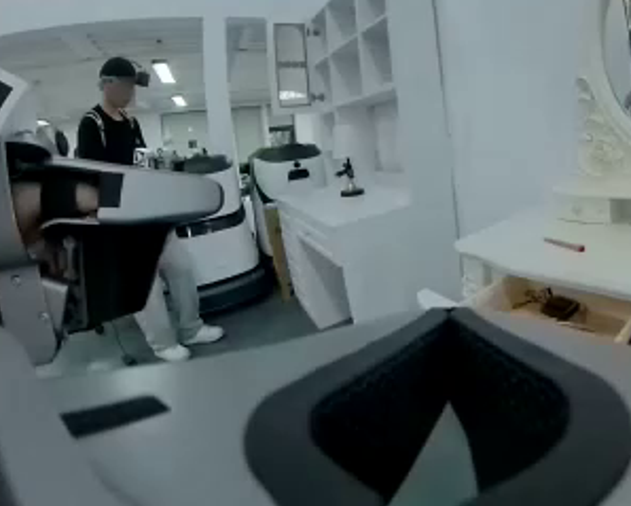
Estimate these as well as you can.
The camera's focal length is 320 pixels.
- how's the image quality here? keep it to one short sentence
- the picture is a bit soft and low-res, with a cool bluish tint.
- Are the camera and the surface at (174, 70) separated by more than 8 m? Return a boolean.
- False
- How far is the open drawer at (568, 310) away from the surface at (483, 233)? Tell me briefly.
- 0.30 m or so.
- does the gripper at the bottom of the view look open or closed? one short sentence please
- it's hard to tell for sure from this angle, since the fingertips can't be made out clearly.
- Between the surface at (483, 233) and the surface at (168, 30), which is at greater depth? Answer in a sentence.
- The surface at (168, 30) lies farther out.
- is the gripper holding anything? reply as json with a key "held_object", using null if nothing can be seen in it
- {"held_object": null}
